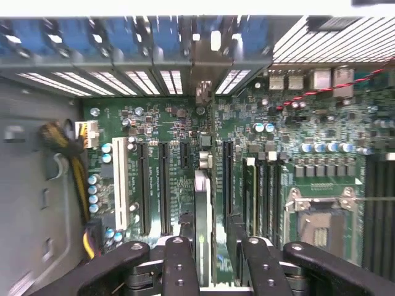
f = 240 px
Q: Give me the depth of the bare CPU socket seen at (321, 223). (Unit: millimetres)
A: Around 243 millimetres.
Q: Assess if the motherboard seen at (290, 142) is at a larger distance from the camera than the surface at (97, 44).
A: Yes.
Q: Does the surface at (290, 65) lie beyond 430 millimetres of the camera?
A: No.
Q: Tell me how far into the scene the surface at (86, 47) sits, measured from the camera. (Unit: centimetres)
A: Around 11.5 centimetres.
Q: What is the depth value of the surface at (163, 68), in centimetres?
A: Around 13.1 centimetres.
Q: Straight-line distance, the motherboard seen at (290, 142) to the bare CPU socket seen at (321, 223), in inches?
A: Around 3.5 inches.
